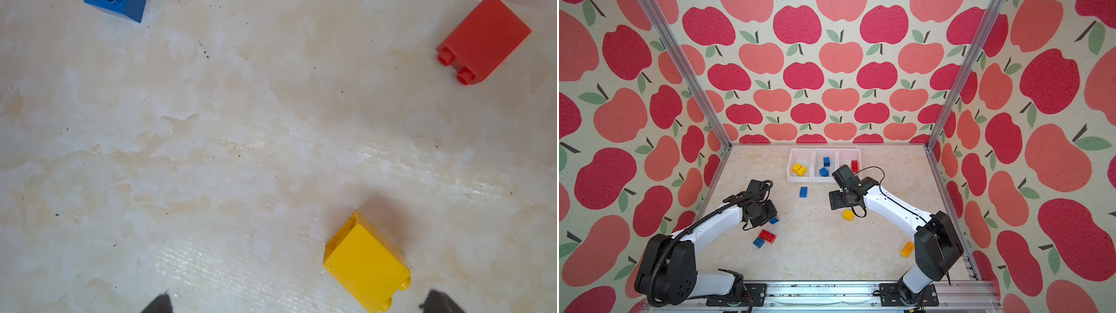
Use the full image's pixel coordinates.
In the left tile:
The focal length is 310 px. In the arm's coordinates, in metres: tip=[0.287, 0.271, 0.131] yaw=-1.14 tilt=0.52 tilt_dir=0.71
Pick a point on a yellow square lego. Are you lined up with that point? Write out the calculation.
Yellow square lego: at (367, 262)
Going straight down, the gripper lands at: (323, 219)
Offset right in the picture ≈ 0.027 m
Offset up in the picture ≈ -0.016 m
Picture right, in the arm's axes = (cos(yaw), sin(yaw)) = (cos(-1.14), sin(-1.14)) = (0.418, -0.909)
Picture up, in the arm's axes = (-sin(yaw), cos(yaw)) = (0.909, 0.418)
Move = offset right × picture right + offset up × picture up = 0.027 × (0.418, -0.909) + (-0.016) × (0.909, 0.418) = (-0.003, -0.031) m
New position = tip + move = (0.287, 0.271) + (-0.003, -0.031) = (0.284, 0.240) m
Distance to move = √((-0.003)² + (-0.031)²) = 0.031 m
Lined up (within 0.02 m)? 0.031 ≥ 0.02, so no
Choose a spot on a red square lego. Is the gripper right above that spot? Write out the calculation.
Red square lego: at (482, 39)
Going straight down, the gripper lands at: (323, 219)
Offset right in the picture ≈ 0.096 m
Offset up in the picture ≈ 0.103 m
Picture right, in the arm's axes = (cos(yaw), sin(yaw)) = (cos(-1.14), sin(-1.14)) = (0.418, -0.909)
Picture up, in the arm's axes = (-sin(yaw), cos(yaw)) = (0.909, 0.418)
Move = offset right × picture right + offset up × picture up = 0.096 × (0.418, -0.909) + 0.103 × (0.909, 0.418) = (0.134, -0.044) m
New position = tip + move = (0.287, 0.271) + (0.134, -0.044) = (0.421, 0.227) m
Distance to move = √(0.134² + (-0.044)²) = 0.141 m
Lined up (within 0.02 m)? 0.141 ≥ 0.02, so no
